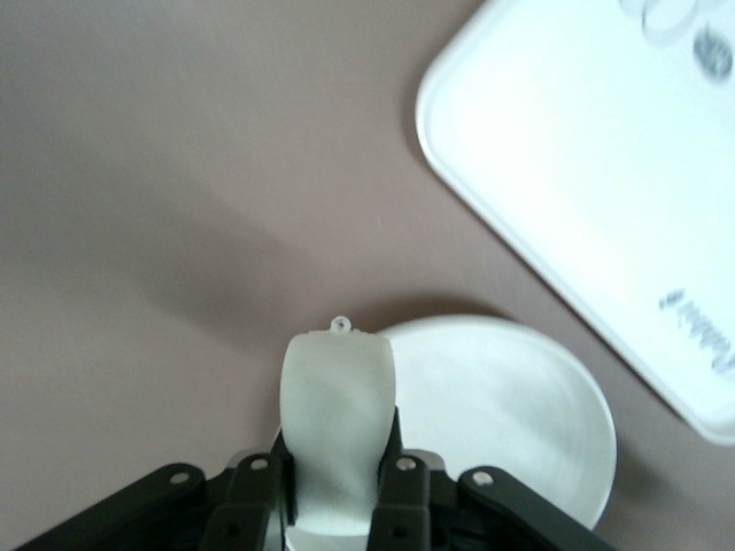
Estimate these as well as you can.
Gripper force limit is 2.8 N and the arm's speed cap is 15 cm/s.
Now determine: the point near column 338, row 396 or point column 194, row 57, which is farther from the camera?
Point column 194, row 57.
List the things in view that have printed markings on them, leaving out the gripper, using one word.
Tray
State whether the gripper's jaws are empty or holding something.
The jaws are holding a pale, rounded object.
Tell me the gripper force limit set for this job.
2.8 N
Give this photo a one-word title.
Grasp
